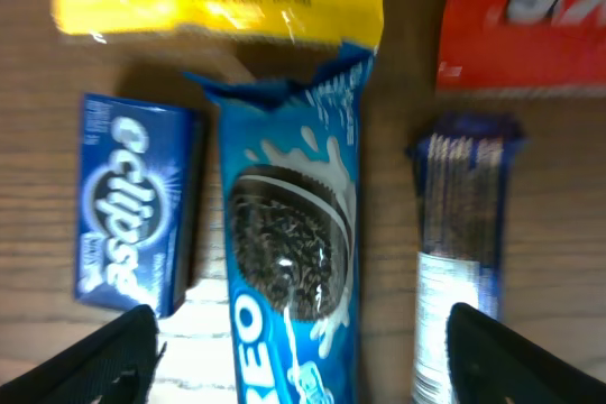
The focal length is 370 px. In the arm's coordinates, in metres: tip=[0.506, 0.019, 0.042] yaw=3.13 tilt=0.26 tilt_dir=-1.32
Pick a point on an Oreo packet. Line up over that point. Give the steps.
Oreo packet: at (288, 121)
Where the gripper would land: (299, 310)
Error right in the picture ≈ -0.003 m
Error up in the picture ≈ 0.055 m
Picture right, in the arm's axes = (cos(yaw), sin(yaw)) = (cos(3.13), sin(3.13)) = (-1.000, 0.012)
Picture up, in the arm's axes = (-sin(yaw), cos(yaw)) = (-0.012, -1.000)
Move = error right * picture right + error up * picture up = -0.003 * (-1.000, 0.012) + 0.055 * (-0.012, -1.000) = (0.002, -0.055) m
New position = tip + move = (0.506, 0.019) + (0.002, -0.055) = (0.508, -0.036) m
Length of the move = sqrt(0.002^2 + (-0.055)^2) = 0.055 m
Lined up already (within 0.02 m)? 0.055 >= 0.02, so no
